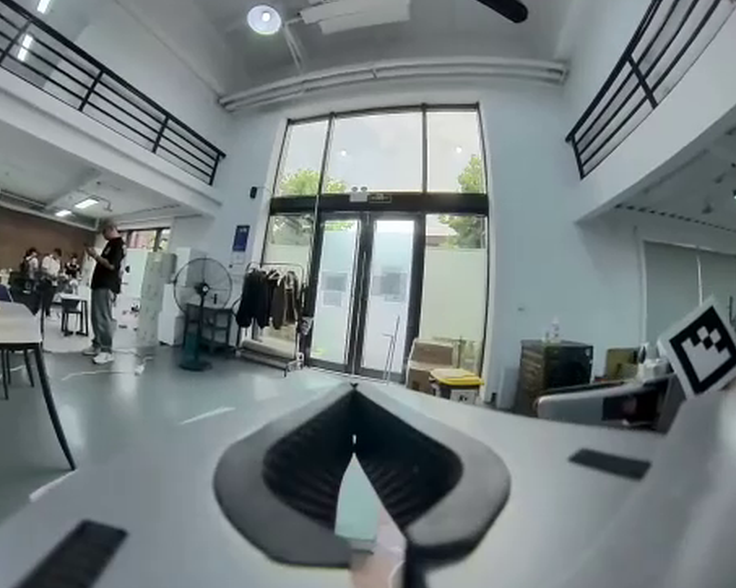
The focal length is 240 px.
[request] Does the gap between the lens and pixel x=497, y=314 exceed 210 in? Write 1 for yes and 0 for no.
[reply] 0
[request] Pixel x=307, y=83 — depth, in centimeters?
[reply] 314.8 cm
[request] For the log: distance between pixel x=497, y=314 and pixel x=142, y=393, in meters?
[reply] 3.987 m
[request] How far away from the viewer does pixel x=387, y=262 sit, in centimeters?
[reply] 347.3 cm
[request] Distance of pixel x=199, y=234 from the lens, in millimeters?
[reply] 3813 mm
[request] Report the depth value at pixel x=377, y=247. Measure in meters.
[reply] 3.505 m
